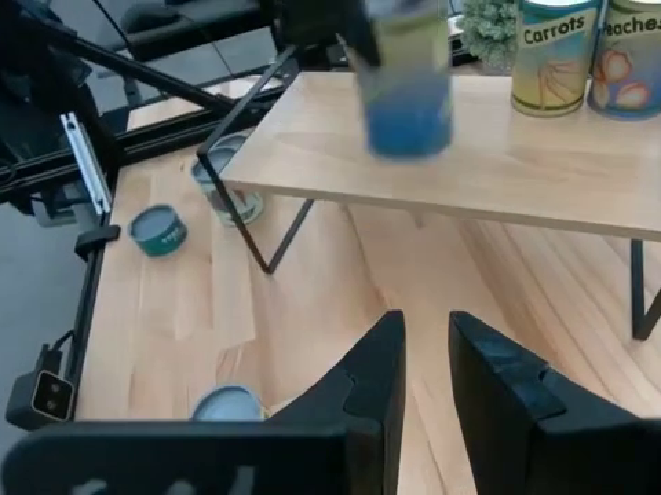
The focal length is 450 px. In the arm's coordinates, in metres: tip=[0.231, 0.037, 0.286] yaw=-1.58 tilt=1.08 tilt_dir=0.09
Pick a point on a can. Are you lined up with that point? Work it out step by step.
Can: pixel (647, 25)
Going straight down, the gripper lands: below the image
Offset right in the image ≈ 0.168 m
Offset up in the image ≈ 0.283 m
Image right, in the arm's axes = (cos(yaw), sin(yaw)) = (cos(-1.58), sin(-1.58)) = (-0.009, -1.000)
Image up, in the arm's axes = (-sin(yaw), cos(yaw)) = (1.000, -0.009)
Move = offset right × image right + offset up × image up = 0.168 × (-0.009, -1.000) + 0.283 × (1.000, -0.009) = (0.281, -0.171) m
Target = tip + move = (0.231, 0.037) + (0.281, -0.171) = (0.512, -0.134) m
Length of the move = √(0.281² + (-0.171)²) = 0.329 m
Lined up (within 0.02 m)? 0.329 ≥ 0.02, so no
